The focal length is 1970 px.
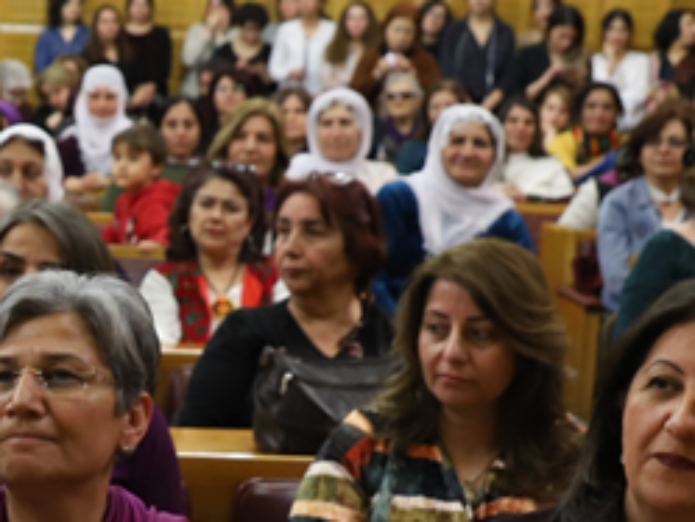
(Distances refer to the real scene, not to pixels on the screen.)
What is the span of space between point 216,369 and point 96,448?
1.86 m

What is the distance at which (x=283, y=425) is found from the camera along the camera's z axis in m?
3.63

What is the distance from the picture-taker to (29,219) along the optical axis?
12.1 ft

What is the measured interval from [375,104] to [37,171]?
534cm

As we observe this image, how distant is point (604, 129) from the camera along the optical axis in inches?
398

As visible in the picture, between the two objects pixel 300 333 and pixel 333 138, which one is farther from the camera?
pixel 333 138

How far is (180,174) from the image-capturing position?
7.69m

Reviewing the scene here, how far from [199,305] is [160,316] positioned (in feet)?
0.34

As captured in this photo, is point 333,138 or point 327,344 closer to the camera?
point 327,344

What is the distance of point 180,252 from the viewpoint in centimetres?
506

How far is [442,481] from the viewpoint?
9.54 feet

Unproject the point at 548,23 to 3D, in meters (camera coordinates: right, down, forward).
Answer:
(1.13, -1.38, 12.16)

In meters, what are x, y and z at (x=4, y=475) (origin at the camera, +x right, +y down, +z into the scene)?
(-0.36, 0.23, 2.09)

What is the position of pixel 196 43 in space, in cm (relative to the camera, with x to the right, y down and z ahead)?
(-99, -142, 1303)

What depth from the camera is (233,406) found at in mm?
3963

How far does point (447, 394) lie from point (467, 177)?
4188 mm

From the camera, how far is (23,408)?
6.79 ft

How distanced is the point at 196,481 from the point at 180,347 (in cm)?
109

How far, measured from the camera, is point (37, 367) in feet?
7.05

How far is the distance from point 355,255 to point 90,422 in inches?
76.0
